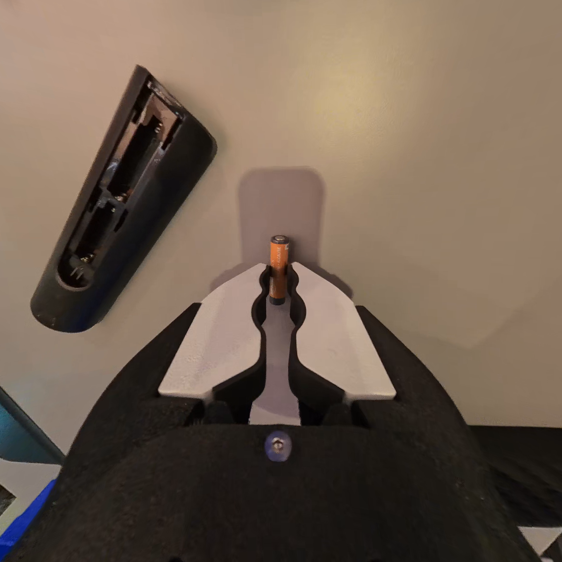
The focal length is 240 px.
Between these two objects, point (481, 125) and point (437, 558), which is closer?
point (437, 558)

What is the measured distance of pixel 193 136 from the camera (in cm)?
10.8

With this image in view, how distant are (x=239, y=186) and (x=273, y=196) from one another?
0.065ft

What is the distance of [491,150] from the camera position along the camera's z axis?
112 mm

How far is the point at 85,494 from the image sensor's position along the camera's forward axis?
0.045 meters

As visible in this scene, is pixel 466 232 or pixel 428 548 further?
pixel 466 232

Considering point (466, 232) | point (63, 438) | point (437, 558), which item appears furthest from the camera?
point (63, 438)

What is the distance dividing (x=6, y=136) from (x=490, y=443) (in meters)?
0.387

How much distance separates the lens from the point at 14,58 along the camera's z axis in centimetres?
11.6

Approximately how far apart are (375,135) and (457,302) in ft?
0.369

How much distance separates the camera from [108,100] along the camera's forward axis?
0.391 ft

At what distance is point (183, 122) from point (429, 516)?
14.4 cm

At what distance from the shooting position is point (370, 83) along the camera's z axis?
0.106 meters

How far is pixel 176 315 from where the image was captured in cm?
17.8

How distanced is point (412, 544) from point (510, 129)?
0.155 m

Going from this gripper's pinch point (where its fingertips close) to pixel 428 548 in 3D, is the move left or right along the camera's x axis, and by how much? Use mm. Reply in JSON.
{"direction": "right", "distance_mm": 25}

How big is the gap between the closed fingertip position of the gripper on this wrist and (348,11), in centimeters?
11.6

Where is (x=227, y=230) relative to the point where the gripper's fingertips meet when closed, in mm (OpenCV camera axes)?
(-31, -23, 0)

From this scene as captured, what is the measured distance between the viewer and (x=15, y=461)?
1.072ft

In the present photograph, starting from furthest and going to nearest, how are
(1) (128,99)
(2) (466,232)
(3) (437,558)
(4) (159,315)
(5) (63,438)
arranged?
(5) (63,438) → (4) (159,315) → (2) (466,232) → (1) (128,99) → (3) (437,558)

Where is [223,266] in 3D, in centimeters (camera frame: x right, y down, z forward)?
(-3.8, -1.0, 15.5)

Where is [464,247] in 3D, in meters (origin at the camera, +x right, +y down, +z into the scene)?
(0.104, -0.019, 0.133)

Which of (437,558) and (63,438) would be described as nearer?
(437,558)

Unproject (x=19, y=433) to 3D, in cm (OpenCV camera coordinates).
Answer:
(-32.1, 18.8, 29.0)

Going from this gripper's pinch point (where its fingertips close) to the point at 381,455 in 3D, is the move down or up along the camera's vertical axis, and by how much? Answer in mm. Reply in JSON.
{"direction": "down", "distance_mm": 44}

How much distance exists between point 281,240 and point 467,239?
103 mm

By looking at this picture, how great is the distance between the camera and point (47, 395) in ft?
0.805
